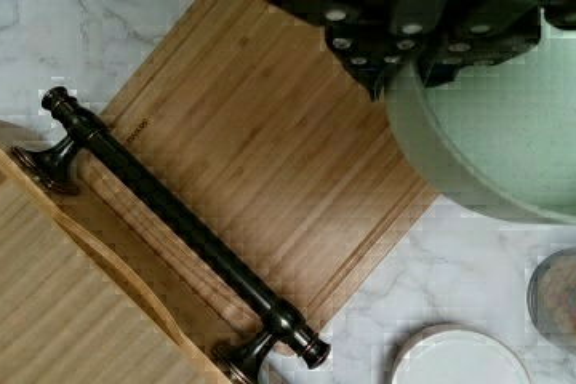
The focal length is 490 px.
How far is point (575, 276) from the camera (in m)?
0.409
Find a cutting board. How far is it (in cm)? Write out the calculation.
Pixel: (269, 144)
Endpoints: (168, 36), (389, 249)
Span in pixels = sqrt((389 - 168)**2 + (249 - 36)**2) = 307 px
Physical span ~ 30.2 cm
Depth = focal length * physical span / span in pixels = 490 * 30.2 / 307 = 48.2 cm
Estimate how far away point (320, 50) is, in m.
0.477
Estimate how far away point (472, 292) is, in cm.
47.3
